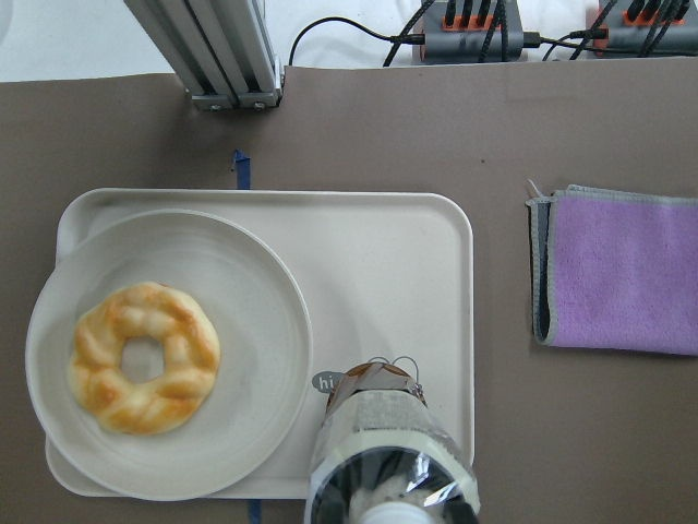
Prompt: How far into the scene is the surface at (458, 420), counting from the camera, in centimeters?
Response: ~37.4 cm

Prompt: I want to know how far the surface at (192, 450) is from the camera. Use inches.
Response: ~14.3 in

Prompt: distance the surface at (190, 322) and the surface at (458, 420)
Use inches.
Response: ~8.1 in

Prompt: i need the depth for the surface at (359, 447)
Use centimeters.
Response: ~20.1 cm

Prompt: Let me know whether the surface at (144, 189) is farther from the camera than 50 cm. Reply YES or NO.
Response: NO

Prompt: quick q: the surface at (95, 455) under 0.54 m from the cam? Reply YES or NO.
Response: YES

